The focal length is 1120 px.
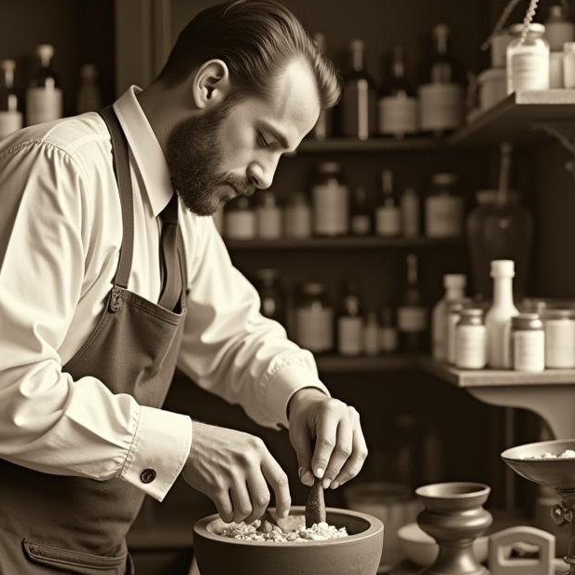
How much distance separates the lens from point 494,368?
7.73 ft

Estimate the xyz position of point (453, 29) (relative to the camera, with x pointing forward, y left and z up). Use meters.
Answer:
(3.23, -0.47, 0.73)

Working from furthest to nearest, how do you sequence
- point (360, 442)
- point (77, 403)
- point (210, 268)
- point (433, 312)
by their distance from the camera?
1. point (433, 312)
2. point (210, 268)
3. point (360, 442)
4. point (77, 403)

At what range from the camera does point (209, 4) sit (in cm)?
319

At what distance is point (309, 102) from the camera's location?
181 centimetres

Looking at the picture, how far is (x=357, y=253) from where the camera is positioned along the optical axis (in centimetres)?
326

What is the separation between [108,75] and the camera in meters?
3.23

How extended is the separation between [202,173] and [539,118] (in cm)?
79

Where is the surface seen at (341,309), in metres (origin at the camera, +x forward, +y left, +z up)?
(3.17, -0.15, -0.06)

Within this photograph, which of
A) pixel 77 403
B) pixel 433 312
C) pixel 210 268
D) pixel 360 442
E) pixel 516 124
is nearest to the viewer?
pixel 77 403

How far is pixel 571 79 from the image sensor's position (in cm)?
211

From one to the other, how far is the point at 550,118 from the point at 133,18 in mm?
1246

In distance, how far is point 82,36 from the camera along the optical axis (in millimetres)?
3230

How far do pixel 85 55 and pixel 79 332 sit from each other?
1675 millimetres

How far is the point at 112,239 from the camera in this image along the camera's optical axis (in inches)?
68.4

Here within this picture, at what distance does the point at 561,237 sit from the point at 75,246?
1377mm

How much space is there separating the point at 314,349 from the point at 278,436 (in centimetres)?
30

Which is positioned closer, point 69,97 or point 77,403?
point 77,403

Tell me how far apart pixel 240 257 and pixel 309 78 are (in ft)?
4.68

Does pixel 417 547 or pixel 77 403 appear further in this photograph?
pixel 417 547

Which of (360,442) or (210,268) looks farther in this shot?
(210,268)

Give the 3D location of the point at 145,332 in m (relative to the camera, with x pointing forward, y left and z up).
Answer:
(1.81, 0.23, -0.07)

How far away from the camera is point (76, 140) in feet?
5.67
